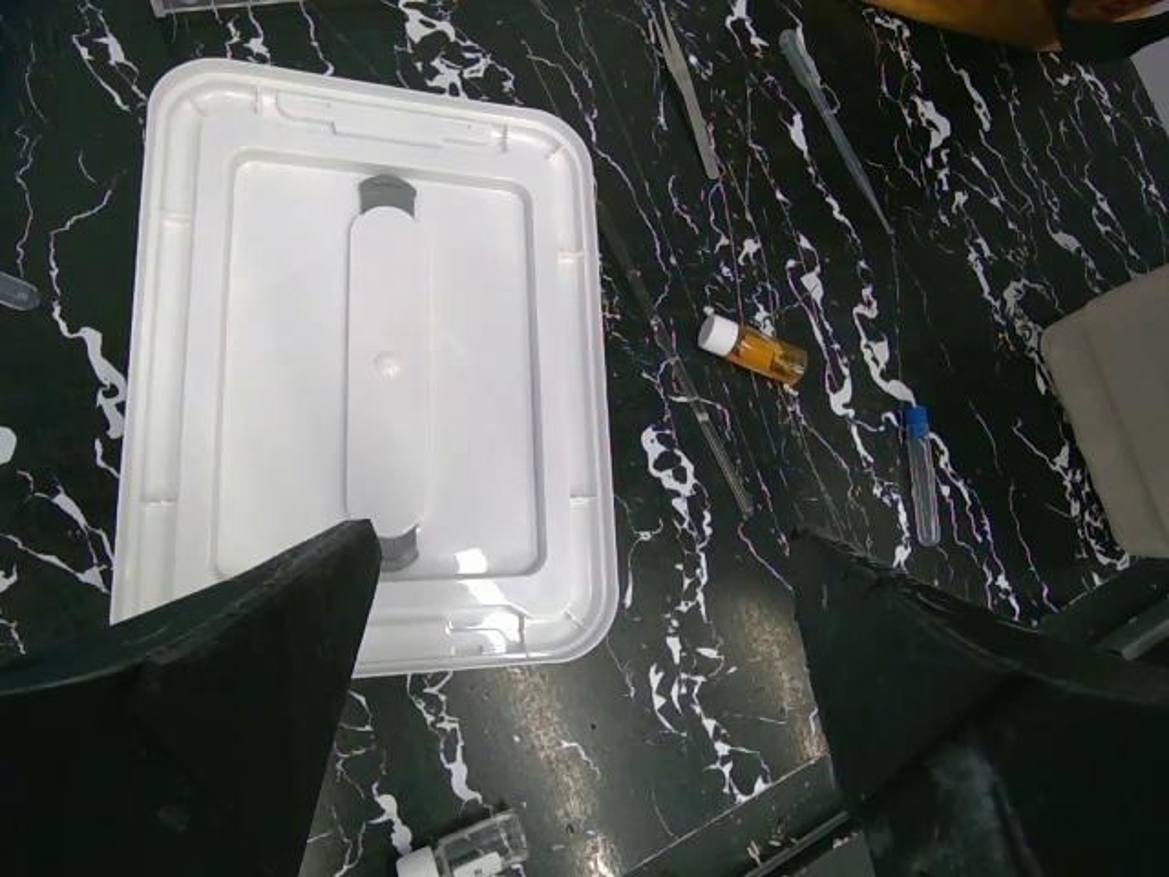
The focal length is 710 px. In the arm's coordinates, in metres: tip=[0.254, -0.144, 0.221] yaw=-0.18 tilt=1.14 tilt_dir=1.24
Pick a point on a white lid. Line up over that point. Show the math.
White lid: pixel (720, 333)
Going straight down, the gripper lands at: (445, 584)
Offset right in the image ≈ 0.143 m
Offset up in the image ≈ 0.142 m
Image right, in the arm's axes = (cos(yaw), sin(yaw)) = (cos(-0.18), sin(-0.18)) = (0.984, -0.179)
Image up, in the arm's axes = (-sin(yaw), cos(yaw)) = (0.179, 0.984)
Move = offset right * image right + offset up * image up = 0.143 * (0.984, -0.179) + 0.142 * (0.179, 0.984) = (0.166, 0.114) m
Goal = tip + move = (0.254, -0.144) + (0.166, 0.114) = (0.420, -0.030) m
Distance to move = sqrt(0.166^2 + 0.114^2) = 0.201 m
Lined up to begin with (within 0.02 m)? 0.201 >= 0.02, so no
